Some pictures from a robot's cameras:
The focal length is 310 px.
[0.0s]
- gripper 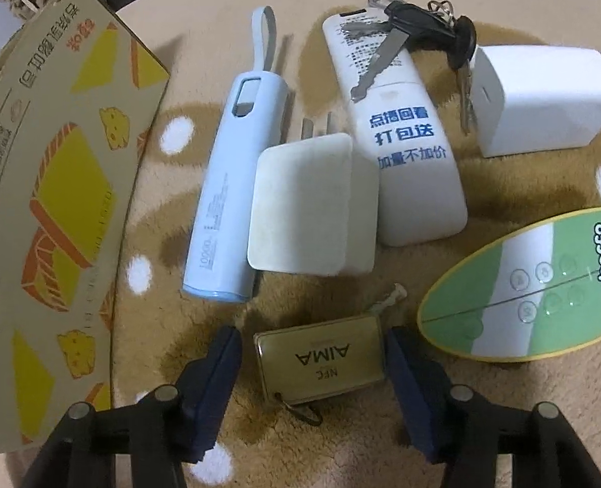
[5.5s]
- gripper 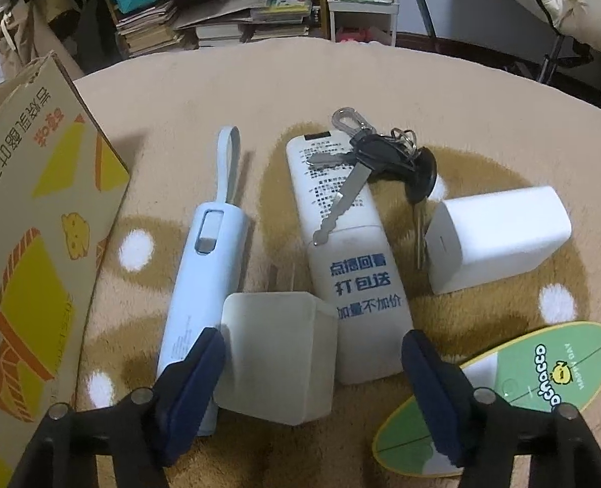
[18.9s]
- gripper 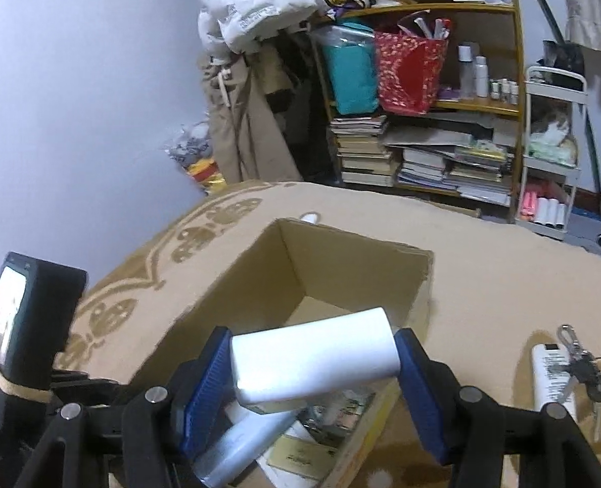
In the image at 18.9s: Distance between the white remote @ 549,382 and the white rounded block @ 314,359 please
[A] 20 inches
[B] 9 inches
[B]

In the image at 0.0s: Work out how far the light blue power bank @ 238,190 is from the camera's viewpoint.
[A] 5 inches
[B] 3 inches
[A]

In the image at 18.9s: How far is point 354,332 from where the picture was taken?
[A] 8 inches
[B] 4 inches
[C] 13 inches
[B]

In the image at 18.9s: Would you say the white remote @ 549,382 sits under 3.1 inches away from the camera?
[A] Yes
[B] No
[B]

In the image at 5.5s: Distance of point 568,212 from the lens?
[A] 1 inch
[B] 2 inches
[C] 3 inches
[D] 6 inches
[D]

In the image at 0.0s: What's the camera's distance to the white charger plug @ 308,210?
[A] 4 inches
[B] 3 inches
[A]

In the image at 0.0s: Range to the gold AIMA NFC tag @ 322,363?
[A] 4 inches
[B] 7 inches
[A]

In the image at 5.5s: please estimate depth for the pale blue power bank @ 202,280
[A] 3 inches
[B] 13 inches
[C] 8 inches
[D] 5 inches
[D]

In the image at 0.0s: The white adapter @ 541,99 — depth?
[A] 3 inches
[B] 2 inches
[A]

